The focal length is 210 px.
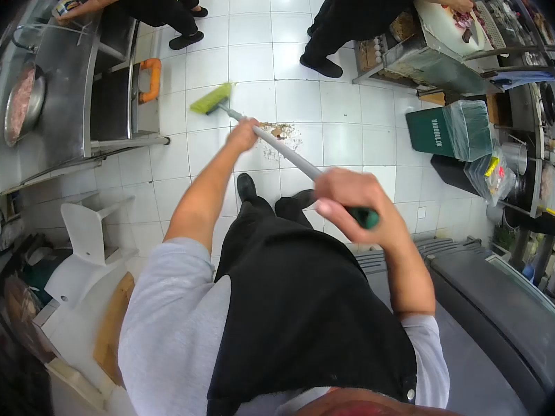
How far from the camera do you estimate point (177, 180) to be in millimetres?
1328

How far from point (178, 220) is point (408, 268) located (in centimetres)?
40.5

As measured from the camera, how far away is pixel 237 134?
1.865ft

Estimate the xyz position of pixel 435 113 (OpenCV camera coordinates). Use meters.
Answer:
(1.026, -0.616, 1.008)

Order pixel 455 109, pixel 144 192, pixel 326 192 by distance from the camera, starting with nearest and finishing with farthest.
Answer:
1. pixel 326 192
2. pixel 455 109
3. pixel 144 192

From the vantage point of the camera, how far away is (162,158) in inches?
51.08

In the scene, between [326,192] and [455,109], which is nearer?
[326,192]

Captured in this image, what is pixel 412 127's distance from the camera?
4.335 ft

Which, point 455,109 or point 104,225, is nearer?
point 455,109

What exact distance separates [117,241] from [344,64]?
228.7 centimetres

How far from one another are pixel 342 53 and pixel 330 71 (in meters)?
0.204

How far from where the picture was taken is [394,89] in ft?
4.289

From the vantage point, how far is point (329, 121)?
1360 millimetres

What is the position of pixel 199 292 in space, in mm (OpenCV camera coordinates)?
(-91, 98, 224)

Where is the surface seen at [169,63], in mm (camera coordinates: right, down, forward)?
(-766, -1031, 1123)

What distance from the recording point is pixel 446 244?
1.380m

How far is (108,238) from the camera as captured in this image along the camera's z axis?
4.689ft

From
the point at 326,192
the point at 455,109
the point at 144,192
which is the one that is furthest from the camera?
the point at 144,192

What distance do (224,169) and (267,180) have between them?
934mm

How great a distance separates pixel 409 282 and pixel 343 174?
21.8 cm

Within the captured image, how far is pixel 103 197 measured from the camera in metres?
1.383

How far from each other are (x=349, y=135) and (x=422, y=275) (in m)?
1.292
